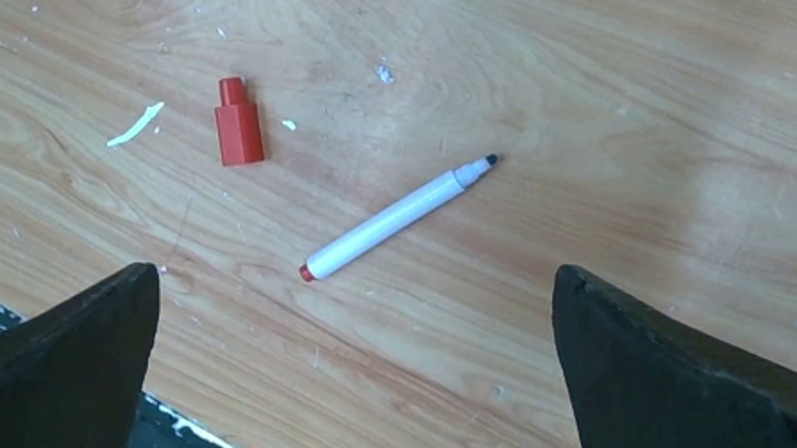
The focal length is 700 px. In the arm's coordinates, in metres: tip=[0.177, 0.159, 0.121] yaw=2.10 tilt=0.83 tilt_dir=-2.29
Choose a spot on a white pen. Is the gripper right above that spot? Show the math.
White pen: pixel (454, 182)
Going straight down, the gripper lands at: (441, 217)
Gap right in the image ≈ 0.007 m
Gap up in the image ≈ 0.013 m
Image right, in the arm's axes = (cos(yaw), sin(yaw)) = (cos(2.10), sin(2.10)) = (-0.505, 0.863)
Image up, in the arm's axes = (-sin(yaw), cos(yaw)) = (-0.863, -0.505)
Move = gap right × image right + gap up × image up = 0.007 × (-0.505, 0.863) + 0.013 × (-0.863, -0.505) = (-0.015, -0.001) m
Goal = tip + move = (0.177, 0.159) + (-0.015, -0.001) = (0.162, 0.158) m
Length of the move = √((-0.015)² + (-0.001)²) = 0.015 m
Lined up (within 0.02 m)? 0.015 < 0.02, so yes
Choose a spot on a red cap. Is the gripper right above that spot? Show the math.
Red cap: pixel (240, 129)
Going straight down, the gripper lands at: (441, 217)
Gap right in the image ≈ -0.075 m
Gap up in the image ≈ 0.031 m
Image right, in the arm's axes = (cos(yaw), sin(yaw)) = (cos(2.10), sin(2.10)) = (-0.505, 0.863)
Image up, in the arm's axes = (-sin(yaw), cos(yaw)) = (-0.863, -0.505)
Move = gap right × image right + gap up × image up = -0.075 × (-0.505, 0.863) + 0.031 × (-0.863, -0.505) = (0.011, -0.080) m
Goal = tip + move = (0.177, 0.159) + (0.011, -0.080) = (0.188, 0.079) m
Length of the move = √(0.011² + (-0.080)²) = 0.081 m
Lined up (within 0.02 m)? 0.081 ≥ 0.02, so no
